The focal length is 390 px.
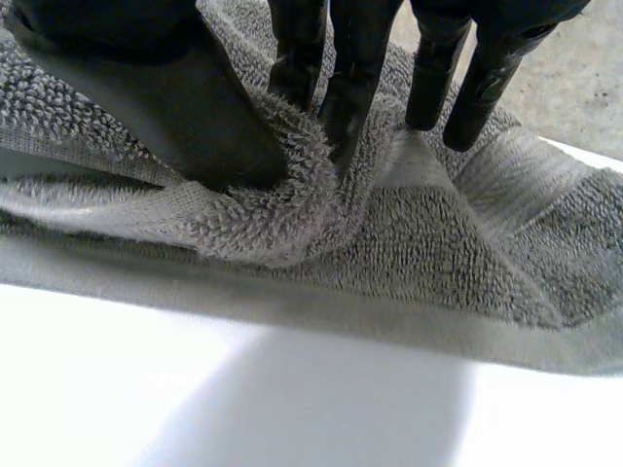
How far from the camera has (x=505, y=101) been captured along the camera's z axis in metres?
0.607

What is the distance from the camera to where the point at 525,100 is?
0.591 m

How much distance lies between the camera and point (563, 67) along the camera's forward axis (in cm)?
55.1

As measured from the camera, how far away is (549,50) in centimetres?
55.5

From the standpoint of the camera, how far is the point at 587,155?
54.5cm

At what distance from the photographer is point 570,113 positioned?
563mm

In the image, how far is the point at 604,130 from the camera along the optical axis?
0.545 metres
